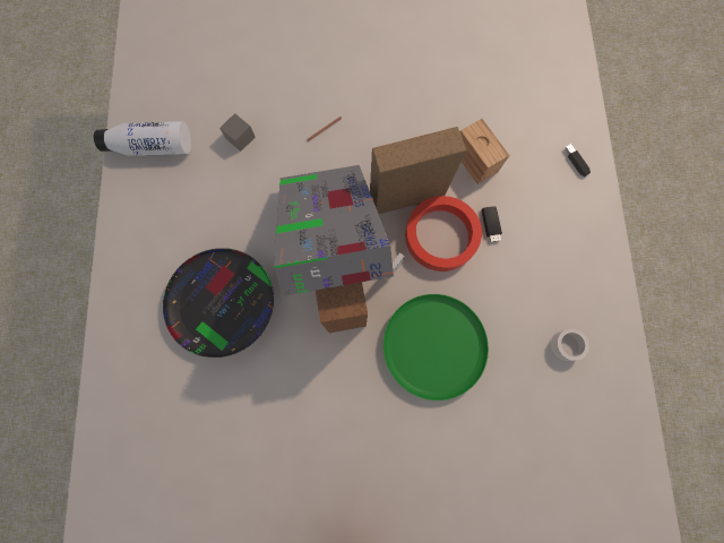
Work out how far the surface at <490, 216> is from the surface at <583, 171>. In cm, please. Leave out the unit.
15.2
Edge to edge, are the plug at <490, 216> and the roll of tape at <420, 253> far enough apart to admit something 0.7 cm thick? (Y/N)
Y.
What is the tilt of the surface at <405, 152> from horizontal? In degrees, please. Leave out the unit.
0
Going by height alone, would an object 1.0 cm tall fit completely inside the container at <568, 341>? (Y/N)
Y.
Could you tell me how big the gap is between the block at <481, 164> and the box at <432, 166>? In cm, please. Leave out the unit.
4.3
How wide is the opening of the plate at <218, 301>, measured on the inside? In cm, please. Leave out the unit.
14.2
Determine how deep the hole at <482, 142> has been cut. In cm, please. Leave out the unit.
0.3
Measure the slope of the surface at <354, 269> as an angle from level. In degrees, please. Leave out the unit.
46
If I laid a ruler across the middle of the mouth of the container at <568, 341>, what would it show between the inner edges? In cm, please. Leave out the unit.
3.0
